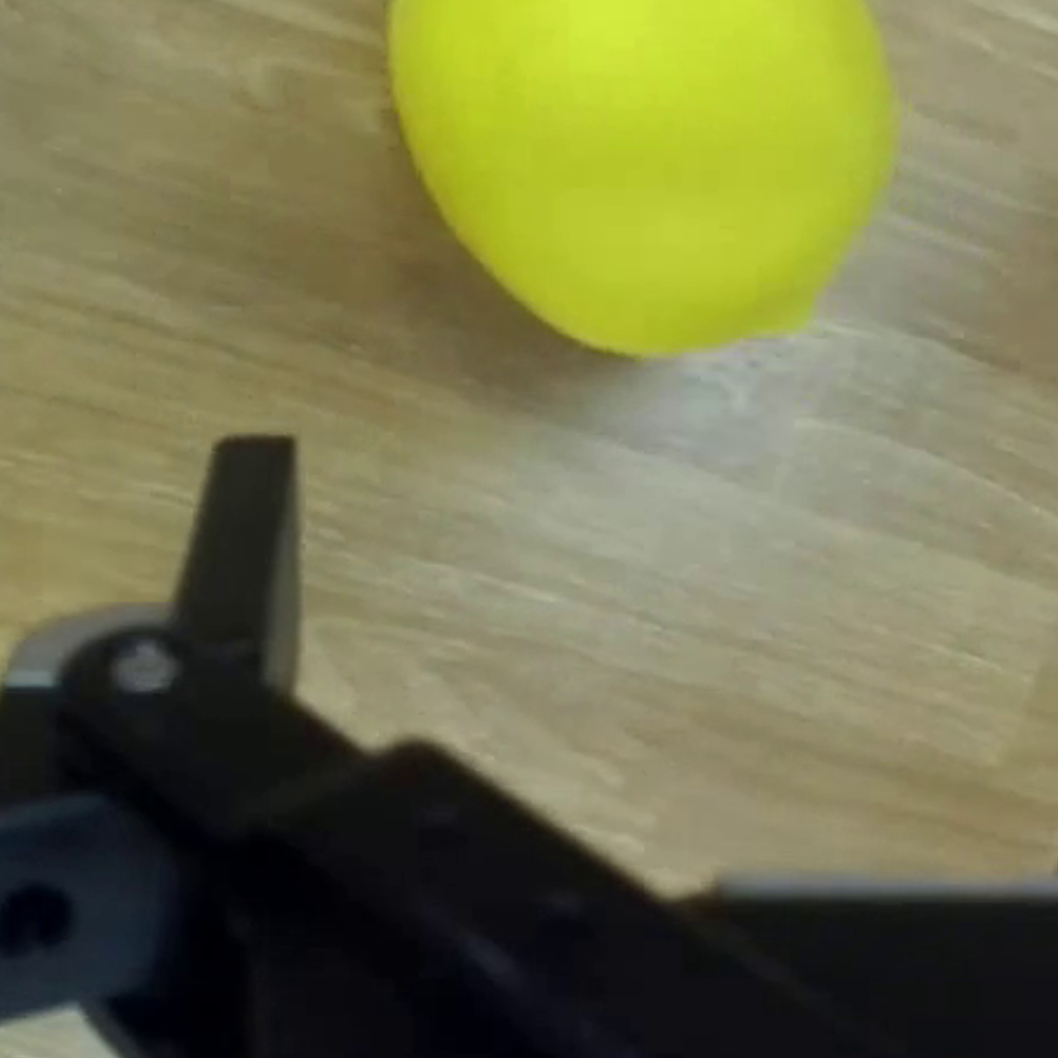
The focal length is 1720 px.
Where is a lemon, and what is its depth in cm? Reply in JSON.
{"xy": [643, 95], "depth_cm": 16.9}
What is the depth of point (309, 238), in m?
0.214
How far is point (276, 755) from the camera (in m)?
0.103
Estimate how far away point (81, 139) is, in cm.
20.6
